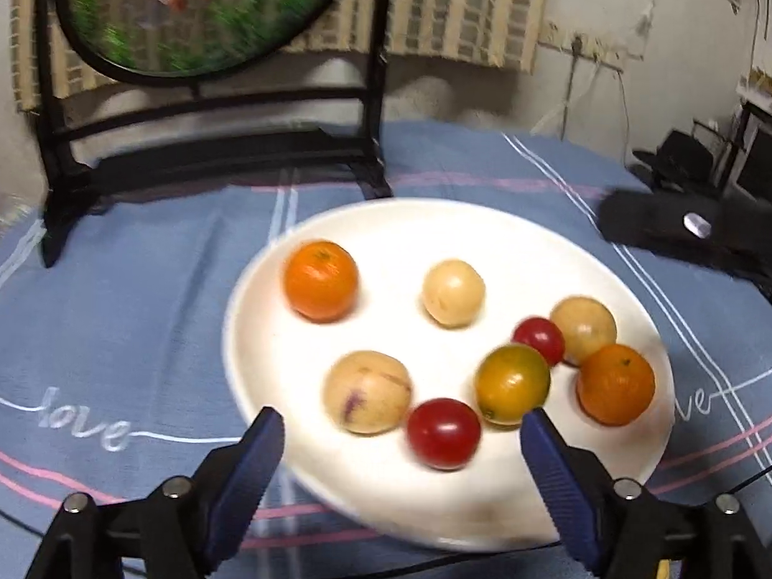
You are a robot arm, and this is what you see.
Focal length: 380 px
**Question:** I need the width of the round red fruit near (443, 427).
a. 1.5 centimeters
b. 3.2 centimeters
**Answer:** b

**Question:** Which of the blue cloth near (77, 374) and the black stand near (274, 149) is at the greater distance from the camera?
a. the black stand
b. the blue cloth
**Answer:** a

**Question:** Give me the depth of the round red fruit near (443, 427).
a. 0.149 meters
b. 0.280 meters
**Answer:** a

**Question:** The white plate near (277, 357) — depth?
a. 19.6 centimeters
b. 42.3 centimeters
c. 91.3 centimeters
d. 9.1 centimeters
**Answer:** a

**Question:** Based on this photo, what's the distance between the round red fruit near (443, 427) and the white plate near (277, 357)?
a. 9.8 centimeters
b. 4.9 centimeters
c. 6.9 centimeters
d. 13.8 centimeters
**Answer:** a

